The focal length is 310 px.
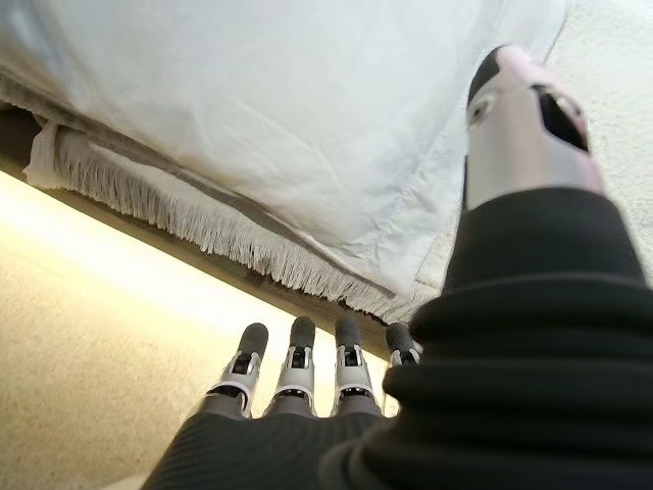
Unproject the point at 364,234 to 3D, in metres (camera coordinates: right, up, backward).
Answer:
(0.038, 0.013, -0.263)

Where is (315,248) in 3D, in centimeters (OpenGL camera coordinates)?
(-0.4, 0.1, -27.1)

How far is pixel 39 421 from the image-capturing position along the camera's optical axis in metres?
0.370

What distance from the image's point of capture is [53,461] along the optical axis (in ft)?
1.186

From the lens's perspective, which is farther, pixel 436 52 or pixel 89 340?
pixel 89 340

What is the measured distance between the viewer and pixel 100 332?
423mm

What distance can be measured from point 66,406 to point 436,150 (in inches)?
19.86

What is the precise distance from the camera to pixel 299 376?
0.375 feet

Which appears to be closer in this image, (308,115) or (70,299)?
(308,115)

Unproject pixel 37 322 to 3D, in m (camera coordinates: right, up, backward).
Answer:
(-0.365, -0.093, -0.405)

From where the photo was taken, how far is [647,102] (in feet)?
0.881

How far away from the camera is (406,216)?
0.262m

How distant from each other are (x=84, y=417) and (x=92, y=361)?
6.4cm

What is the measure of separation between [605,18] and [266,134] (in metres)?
0.303

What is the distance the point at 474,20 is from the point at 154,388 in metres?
0.526

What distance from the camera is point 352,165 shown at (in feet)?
0.818

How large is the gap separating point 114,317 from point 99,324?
1.9cm

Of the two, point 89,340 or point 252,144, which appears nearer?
point 252,144

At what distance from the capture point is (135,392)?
0.414 m

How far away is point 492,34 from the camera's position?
0.779 ft

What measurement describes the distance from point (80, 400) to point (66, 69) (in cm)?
37.5
